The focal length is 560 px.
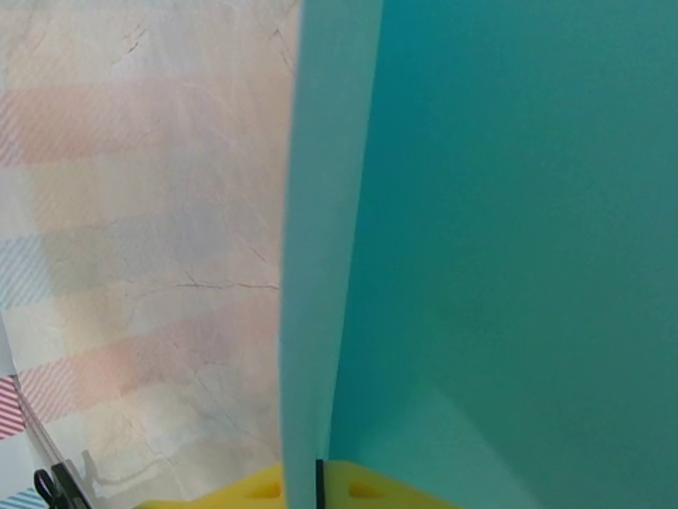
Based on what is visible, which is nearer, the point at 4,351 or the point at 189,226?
the point at 189,226

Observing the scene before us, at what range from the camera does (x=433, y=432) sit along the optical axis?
0.110 m

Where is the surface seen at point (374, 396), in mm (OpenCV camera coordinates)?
(8, 32, 122)

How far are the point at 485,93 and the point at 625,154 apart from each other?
0.074 ft

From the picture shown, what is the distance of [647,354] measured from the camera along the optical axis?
0.256ft

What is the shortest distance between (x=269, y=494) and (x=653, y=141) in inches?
2.71

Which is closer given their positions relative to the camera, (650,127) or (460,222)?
(650,127)

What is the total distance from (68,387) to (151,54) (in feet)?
1.042

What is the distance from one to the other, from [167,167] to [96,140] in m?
0.067

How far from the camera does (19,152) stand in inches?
13.68

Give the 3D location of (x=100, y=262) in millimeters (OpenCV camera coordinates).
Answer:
(-116, 4, 263)

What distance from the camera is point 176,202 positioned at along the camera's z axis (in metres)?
0.182

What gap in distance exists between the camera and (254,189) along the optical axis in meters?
0.144

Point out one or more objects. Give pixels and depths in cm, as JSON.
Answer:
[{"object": "creased paper", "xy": [540, 223], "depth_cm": 8.5}]

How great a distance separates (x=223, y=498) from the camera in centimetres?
7.3

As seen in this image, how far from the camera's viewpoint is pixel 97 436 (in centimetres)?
36.2

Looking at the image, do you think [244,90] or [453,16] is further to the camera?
[244,90]

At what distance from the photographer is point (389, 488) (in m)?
0.076
